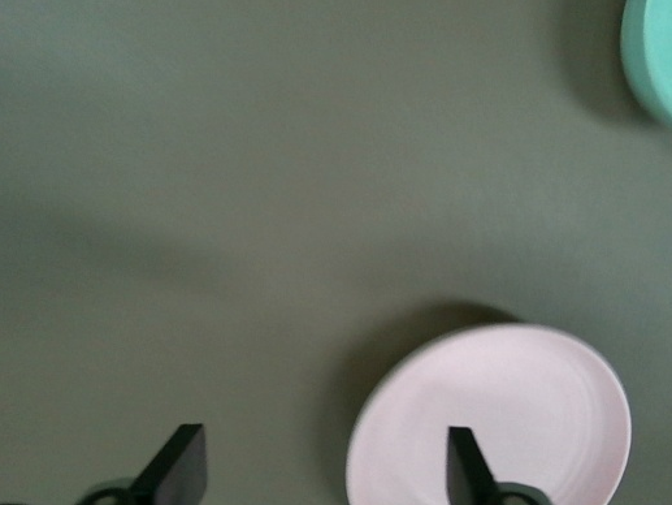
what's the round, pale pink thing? it's a plate.
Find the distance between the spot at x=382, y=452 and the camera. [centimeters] 32.8 cm
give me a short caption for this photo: gripper reaching over a plate
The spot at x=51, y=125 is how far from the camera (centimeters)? 29.5 cm
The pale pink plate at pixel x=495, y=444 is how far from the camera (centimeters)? 34.7 cm
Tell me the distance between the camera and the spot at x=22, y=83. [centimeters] 29.0 cm
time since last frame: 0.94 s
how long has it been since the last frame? 0.94 s
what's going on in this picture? a gripper with two dark fingers is above a plain grey-green surface, with a pale pink plate below and part of a turquoise dish in the top right corner.
